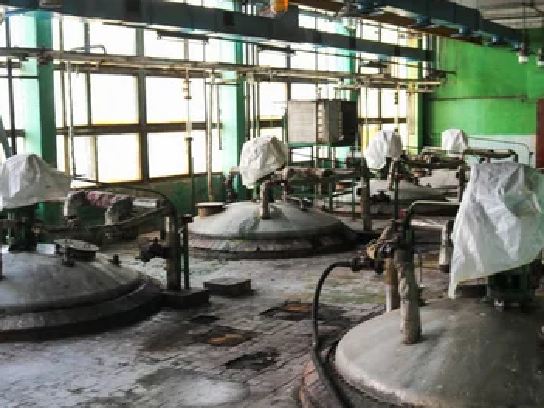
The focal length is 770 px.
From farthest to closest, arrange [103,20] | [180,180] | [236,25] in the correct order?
[180,180]
[236,25]
[103,20]

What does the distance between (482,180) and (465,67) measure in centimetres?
2275

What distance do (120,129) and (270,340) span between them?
8248 millimetres

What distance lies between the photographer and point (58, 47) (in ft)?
44.8

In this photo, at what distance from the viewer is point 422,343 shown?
18.3 feet

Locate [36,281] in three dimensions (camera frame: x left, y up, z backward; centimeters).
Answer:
(265, -87, -870)

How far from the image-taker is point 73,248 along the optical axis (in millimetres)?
9132

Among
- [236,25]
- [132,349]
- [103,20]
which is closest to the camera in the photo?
[132,349]

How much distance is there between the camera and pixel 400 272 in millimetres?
5721

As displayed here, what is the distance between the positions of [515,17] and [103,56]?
1524 centimetres

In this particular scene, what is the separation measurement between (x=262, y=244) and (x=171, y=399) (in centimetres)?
648

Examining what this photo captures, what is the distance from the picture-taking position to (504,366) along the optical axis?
5134 millimetres

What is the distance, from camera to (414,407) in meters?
5.15

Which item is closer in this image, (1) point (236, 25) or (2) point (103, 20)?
(2) point (103, 20)

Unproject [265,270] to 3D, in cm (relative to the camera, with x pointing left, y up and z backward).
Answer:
(9, -101, -1163)

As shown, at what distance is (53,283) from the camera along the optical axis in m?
8.69

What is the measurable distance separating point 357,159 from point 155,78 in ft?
14.8

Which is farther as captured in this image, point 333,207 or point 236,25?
point 333,207

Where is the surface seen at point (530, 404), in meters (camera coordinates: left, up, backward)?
(-1.66, -1.28, -4.87)

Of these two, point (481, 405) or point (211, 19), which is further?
point (211, 19)

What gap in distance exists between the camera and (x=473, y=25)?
667 inches

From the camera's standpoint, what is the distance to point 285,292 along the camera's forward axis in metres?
10.2

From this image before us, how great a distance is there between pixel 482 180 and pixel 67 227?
5555 millimetres
